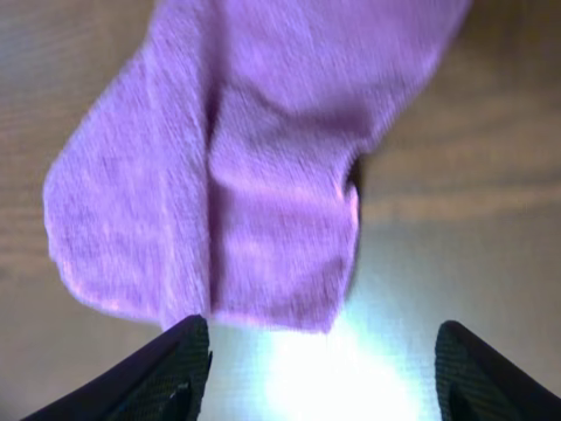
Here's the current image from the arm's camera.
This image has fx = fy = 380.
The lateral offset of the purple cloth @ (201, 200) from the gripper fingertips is 3 in to the left.
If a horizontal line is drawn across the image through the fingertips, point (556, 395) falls below it.
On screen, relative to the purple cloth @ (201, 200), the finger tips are lower.
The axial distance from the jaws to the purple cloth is 5 in.
